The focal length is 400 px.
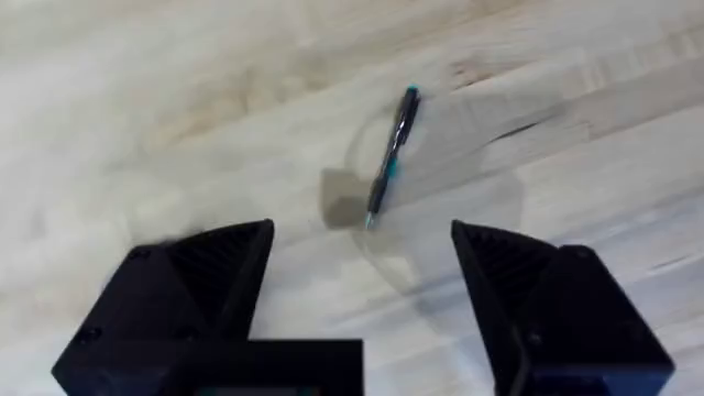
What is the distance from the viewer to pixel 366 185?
15.87 inches

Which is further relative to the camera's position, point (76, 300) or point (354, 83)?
point (76, 300)

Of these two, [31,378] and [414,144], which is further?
[31,378]

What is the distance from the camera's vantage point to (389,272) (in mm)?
408

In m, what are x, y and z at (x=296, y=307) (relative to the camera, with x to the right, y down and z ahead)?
(-0.062, 0.119, 0.416)

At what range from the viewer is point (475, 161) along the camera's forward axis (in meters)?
0.40

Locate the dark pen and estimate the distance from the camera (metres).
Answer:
(392, 160), 0.394 metres

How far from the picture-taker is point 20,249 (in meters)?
0.43

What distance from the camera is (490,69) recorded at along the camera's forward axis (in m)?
0.39

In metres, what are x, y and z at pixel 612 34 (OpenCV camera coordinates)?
(0.242, -0.150, 0.381)

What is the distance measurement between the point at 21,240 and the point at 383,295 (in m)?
0.39

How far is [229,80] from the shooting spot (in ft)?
1.32

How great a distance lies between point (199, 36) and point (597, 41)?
387 mm

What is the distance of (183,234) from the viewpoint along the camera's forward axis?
1.369ft

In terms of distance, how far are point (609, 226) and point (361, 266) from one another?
0.25 metres

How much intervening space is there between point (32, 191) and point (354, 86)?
1.167ft

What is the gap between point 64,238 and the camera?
424 millimetres
